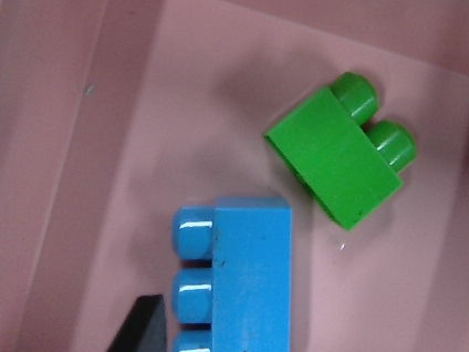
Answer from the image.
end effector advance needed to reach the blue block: 8.1 centimetres
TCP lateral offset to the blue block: 3.6 centimetres to the left
